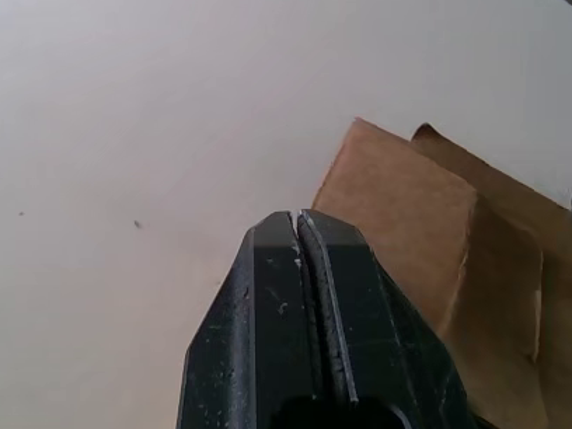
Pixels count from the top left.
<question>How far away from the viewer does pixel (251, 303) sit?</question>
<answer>6.8 centimetres</answer>
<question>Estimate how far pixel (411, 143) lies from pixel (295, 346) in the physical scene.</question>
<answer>9.1 centimetres</answer>
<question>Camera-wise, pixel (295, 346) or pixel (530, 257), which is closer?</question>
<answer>pixel (295, 346)</answer>
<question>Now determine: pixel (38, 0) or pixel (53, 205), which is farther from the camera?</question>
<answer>pixel (38, 0)</answer>
